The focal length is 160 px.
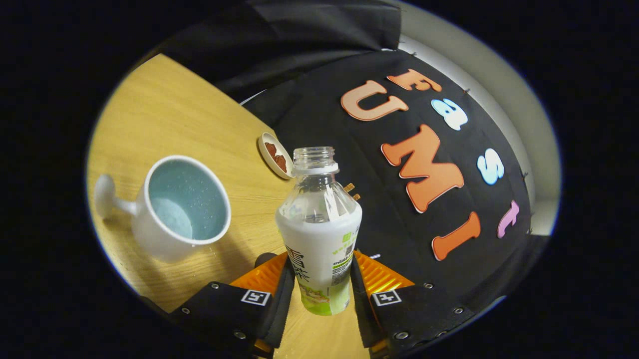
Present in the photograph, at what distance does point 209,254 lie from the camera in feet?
0.49

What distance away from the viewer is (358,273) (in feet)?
0.34

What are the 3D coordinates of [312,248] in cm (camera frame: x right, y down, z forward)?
(-0.7, 4.2, 9.0)

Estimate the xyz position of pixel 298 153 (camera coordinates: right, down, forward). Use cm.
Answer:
(-1.5, -2.2, 9.6)

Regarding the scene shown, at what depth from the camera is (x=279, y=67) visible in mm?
691

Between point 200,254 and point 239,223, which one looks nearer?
point 200,254

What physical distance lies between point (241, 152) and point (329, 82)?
73.4cm

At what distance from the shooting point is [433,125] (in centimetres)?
59.1

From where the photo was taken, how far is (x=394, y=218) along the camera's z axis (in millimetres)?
565

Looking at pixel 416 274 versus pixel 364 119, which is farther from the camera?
pixel 364 119

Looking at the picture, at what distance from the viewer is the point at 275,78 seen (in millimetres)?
763

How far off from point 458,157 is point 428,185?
9.71 inches

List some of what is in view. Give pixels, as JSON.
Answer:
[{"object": "uncapped clear bottle", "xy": [320, 224]}, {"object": "pale wall strip", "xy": [518, 125]}, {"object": "small round coaster", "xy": [276, 155]}, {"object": "wooden table", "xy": [174, 114]}, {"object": "white cup", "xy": [182, 207]}]

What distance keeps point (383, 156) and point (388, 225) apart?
0.31 m

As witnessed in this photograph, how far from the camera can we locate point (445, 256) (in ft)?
1.57

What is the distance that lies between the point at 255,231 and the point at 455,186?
72.3cm

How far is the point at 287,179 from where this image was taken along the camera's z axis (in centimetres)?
49.3

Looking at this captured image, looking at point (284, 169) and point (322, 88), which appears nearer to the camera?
point (284, 169)
